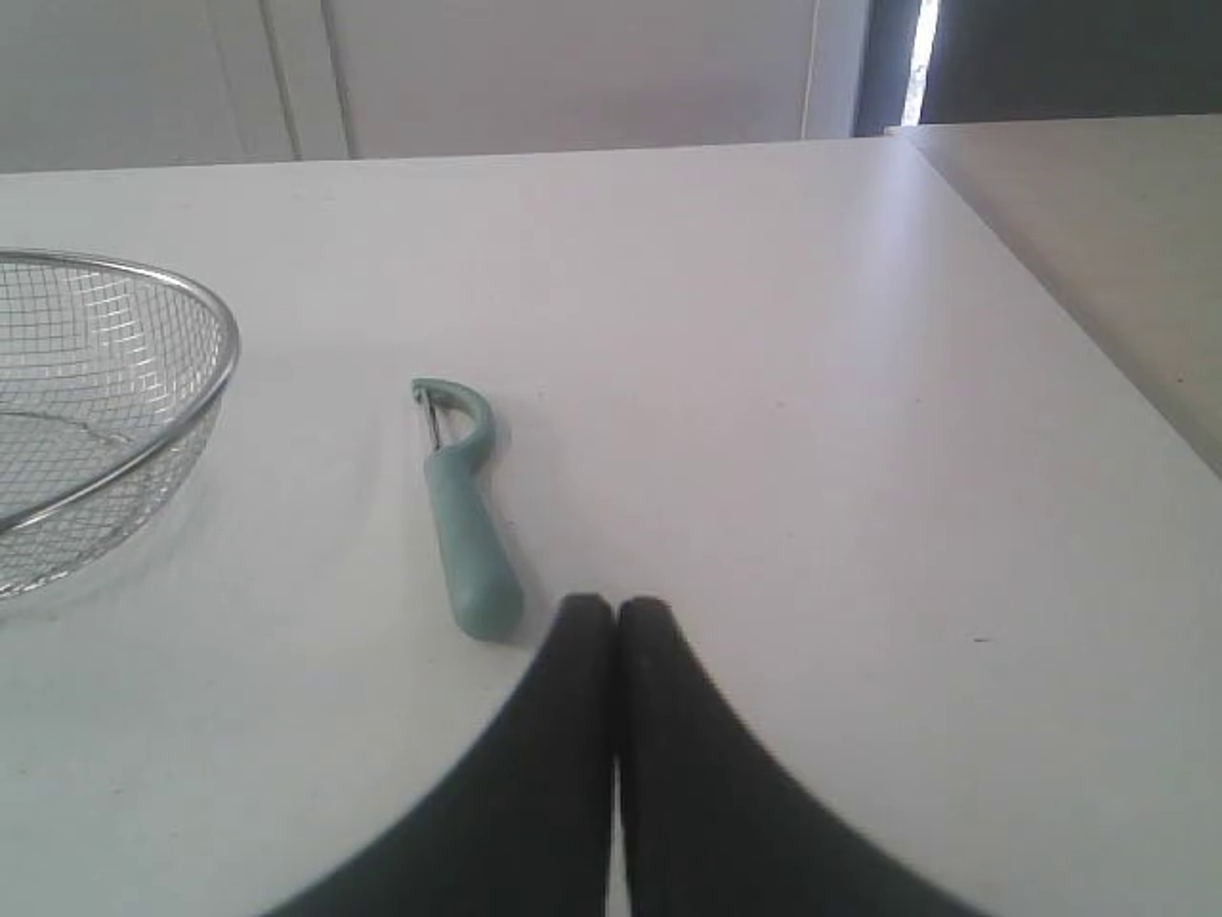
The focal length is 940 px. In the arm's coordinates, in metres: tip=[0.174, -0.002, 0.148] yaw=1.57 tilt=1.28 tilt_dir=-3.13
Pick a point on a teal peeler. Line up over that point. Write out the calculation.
Teal peeler: at (482, 581)
Spot straight below the gripper: below the picture
Error right in the picture ≈ -0.045 m
Error up in the picture ≈ 0.141 m
Picture right, in the arm's axes = (cos(yaw), sin(yaw)) = (cos(1.57), sin(1.57)) = (0.001, 1.000)
Picture up, in the arm's axes = (-sin(yaw), cos(yaw)) = (-1.000, 0.001)
Move = error right × picture right + error up × picture up = -0.045 × (0.001, 1.000) + 0.141 × (-1.000, 0.001) = (-0.141, -0.045) m
Target = tip + move = (0.174, -0.002) + (-0.141, -0.045) = (0.033, -0.047) m
Length of the move = √((-0.141)² + (-0.045)²) = 0.148 m
Lined up before moving (within 0.02 m)? 0.148 ≥ 0.02, so no
